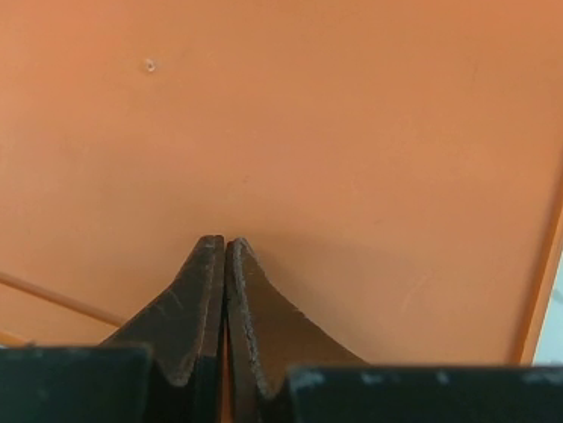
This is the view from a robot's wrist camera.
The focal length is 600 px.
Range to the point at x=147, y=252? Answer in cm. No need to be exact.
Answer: 15
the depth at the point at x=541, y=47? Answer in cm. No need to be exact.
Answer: 16
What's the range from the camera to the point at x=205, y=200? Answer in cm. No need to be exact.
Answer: 15
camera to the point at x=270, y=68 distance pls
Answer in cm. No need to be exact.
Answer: 16
